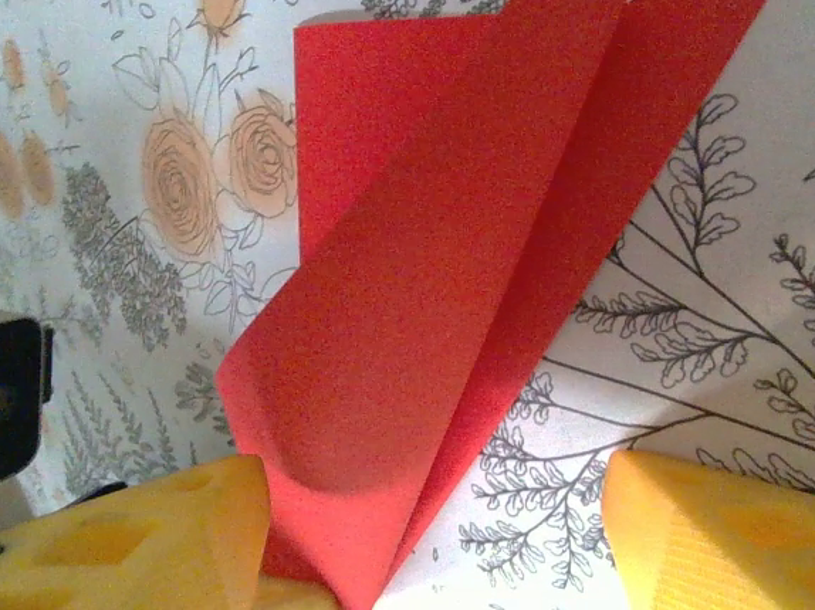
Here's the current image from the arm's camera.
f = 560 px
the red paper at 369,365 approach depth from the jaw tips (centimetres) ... 0.8
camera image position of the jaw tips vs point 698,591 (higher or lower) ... higher
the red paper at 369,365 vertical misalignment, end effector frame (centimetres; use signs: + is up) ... +1.8
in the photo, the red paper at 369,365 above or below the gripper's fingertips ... above
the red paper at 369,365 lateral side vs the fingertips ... left
